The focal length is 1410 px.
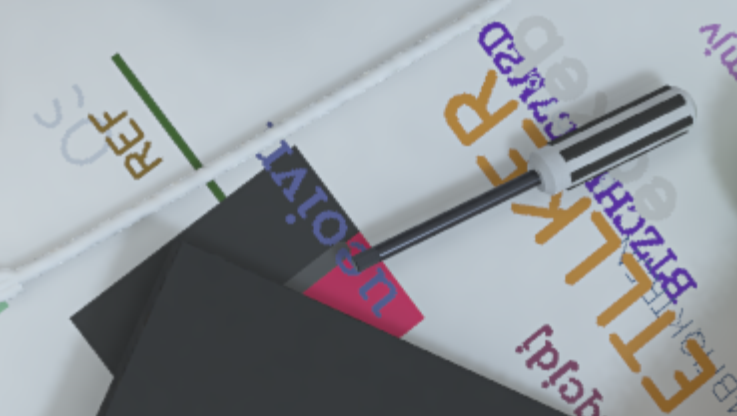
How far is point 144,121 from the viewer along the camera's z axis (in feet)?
1.813

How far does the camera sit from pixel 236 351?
0.533 metres

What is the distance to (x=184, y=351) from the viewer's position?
1.734ft

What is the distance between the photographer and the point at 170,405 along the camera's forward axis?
527 millimetres

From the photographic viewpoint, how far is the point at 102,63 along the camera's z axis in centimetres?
54.9
